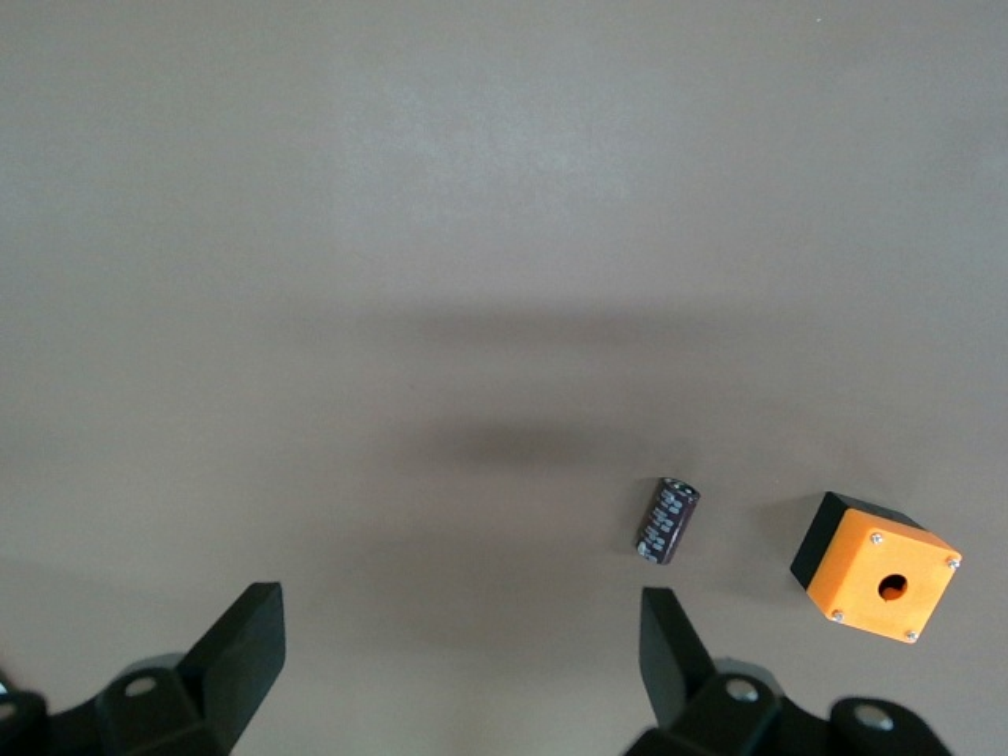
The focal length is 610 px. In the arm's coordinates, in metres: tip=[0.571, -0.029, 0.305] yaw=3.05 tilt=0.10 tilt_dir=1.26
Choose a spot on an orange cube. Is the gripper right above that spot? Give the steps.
Orange cube: at (876, 566)
Spot straight below the gripper: (498, 374)
Gap right in the picture ≈ 0.268 m
Gap up in the picture ≈ -0.129 m
Picture right, in the arm's axes = (cos(yaw), sin(yaw)) = (cos(3.05), sin(3.05)) = (-0.996, 0.091)
Picture up, in the arm's axes = (-sin(yaw), cos(yaw)) = (-0.091, -0.996)
Move = gap right × picture right + gap up × picture up = 0.268 × (-0.996, 0.091) + (-0.129) × (-0.091, -0.996) = (-0.255, 0.153) m
Target = tip + move = (0.571, -0.029) + (-0.255, 0.153) = (0.316, 0.124) m
Length of the move = √((-0.255)² + 0.153²) = 0.297 m
Lined up (within 0.02 m)? 0.297 ≥ 0.02, so no
